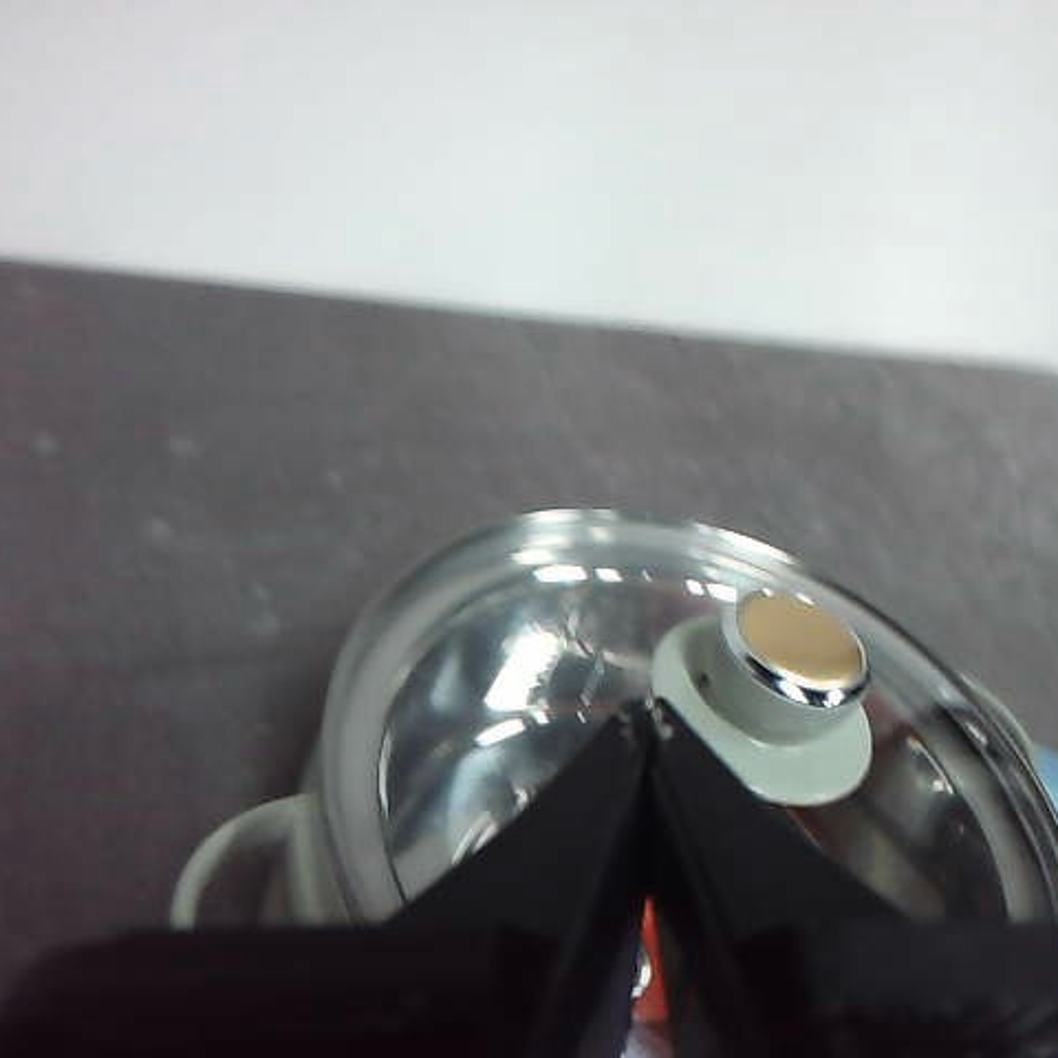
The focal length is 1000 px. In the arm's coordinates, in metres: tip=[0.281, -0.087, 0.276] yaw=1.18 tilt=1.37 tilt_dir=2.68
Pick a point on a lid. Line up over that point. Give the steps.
Lid: at (585, 706)
Going straight down, the gripper lands: below the picture
Offset right in the picture: about 0.028 m
Offset up in the picture: about 0.175 m
Picture right, in the arm's axes = (cos(yaw), sin(yaw)) = (cos(1.18), sin(1.18)) = (0.381, 0.925)
Picture up, in the arm's axes = (-sin(yaw), cos(yaw)) = (-0.925, 0.381)
Move = offset right * picture right + offset up * picture up = 0.028 * (0.381, 0.925) + 0.175 * (-0.925, 0.381) = (-0.151, 0.093) m
Target = tip + move = (0.281, -0.087) + (-0.151, 0.093) = (0.130, 0.006) m
Length of the move = sqrt((-0.151)^2 + 0.093^2) = 0.177 m
Already lined up (within 0.02 m)? 0.177 >= 0.02, so no
